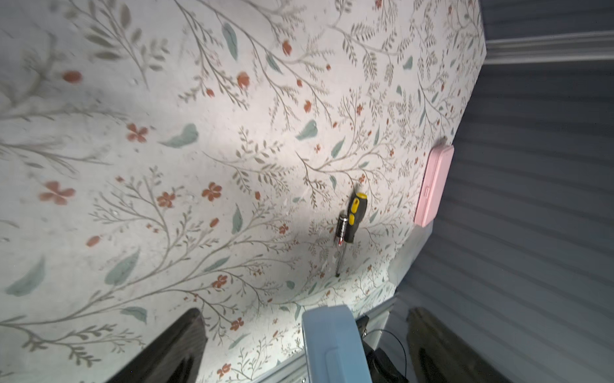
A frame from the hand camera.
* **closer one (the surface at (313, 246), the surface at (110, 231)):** The surface at (110, 231)
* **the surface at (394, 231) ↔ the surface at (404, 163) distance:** 16.3 cm
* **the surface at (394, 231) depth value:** 53.2 cm
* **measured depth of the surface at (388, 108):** 35.0 cm
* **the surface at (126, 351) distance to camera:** 18.4 cm
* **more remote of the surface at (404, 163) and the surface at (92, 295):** The surface at (404, 163)
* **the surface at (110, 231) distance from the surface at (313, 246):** 23.4 cm
